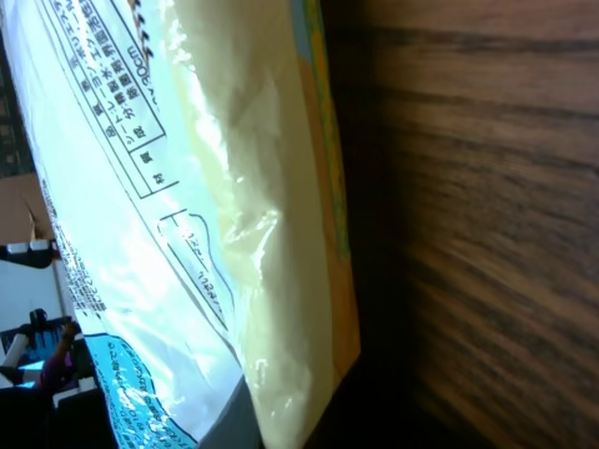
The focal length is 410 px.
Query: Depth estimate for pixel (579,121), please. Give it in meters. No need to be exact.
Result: about 0.04m
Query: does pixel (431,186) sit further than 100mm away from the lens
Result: no
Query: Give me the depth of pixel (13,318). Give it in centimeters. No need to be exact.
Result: about 364cm
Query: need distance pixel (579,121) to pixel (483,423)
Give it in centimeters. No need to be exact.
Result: about 5cm
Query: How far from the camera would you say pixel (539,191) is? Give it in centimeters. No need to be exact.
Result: about 5cm
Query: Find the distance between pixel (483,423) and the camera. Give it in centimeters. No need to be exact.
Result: about 6cm
